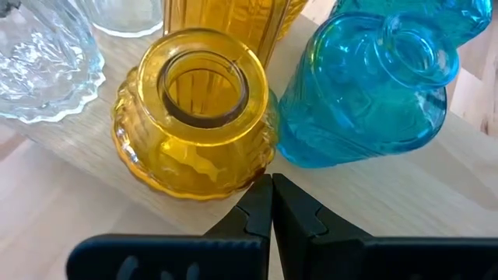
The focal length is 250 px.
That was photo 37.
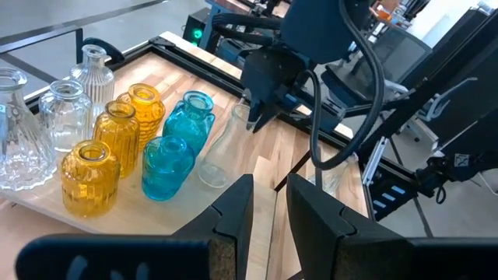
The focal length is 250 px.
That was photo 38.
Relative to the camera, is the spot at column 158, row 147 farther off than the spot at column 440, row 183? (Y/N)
N
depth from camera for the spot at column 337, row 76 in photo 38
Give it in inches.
96.7
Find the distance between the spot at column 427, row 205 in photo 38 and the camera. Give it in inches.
105.6
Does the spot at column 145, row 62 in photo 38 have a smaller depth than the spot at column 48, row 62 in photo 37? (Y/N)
N
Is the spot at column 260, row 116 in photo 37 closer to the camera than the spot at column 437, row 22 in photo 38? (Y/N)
Y
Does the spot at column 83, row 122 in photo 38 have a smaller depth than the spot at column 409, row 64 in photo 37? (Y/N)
N
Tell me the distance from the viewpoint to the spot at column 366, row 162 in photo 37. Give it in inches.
7.4
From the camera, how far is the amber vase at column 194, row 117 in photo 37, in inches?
3.4
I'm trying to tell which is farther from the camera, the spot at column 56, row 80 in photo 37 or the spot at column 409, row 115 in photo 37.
spot at column 56, row 80 in photo 37
